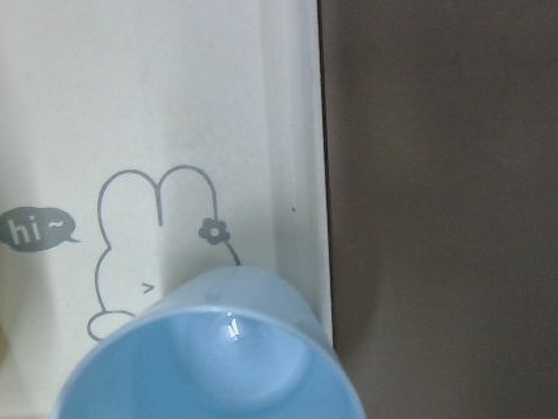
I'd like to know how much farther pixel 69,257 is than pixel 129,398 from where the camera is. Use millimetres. around 39 millimetres
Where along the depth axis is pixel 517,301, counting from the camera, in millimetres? around 224 millimetres
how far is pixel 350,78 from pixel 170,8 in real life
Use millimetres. around 65 millimetres
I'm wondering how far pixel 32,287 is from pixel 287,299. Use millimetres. around 97 millimetres
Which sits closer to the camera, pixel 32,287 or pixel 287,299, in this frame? pixel 287,299
